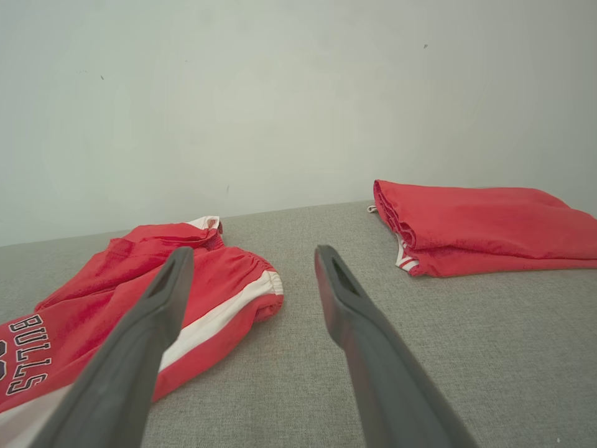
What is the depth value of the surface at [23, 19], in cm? It's 49.9 centimetres away.
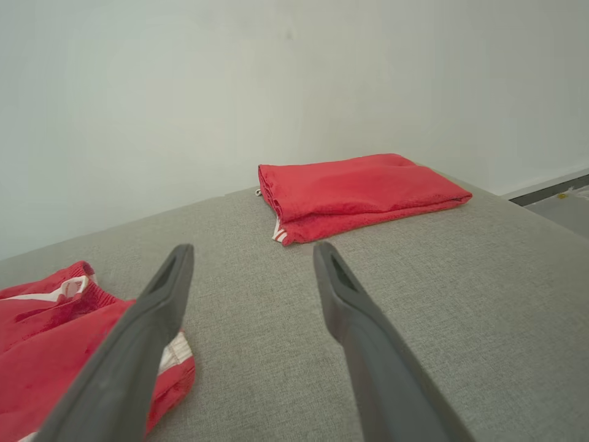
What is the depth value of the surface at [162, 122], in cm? It's 56.1 centimetres away.
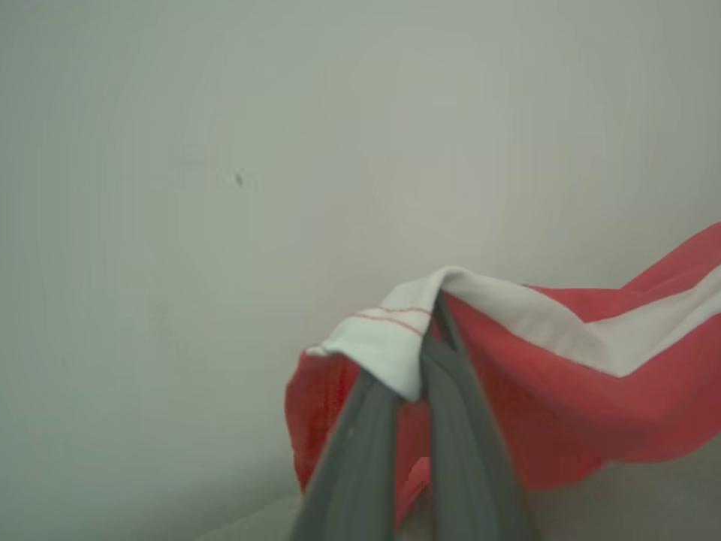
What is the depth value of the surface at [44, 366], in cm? It's 33.4 centimetres away.
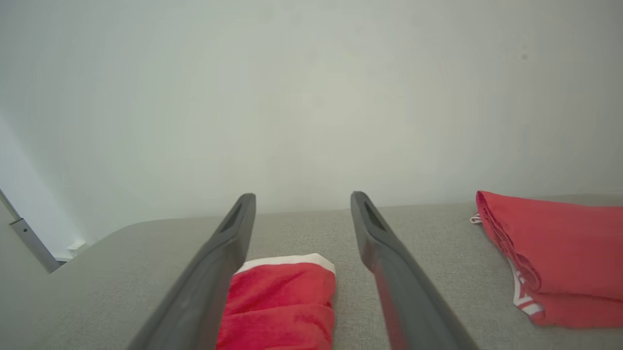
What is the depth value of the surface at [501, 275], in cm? It's 24.0 centimetres away.
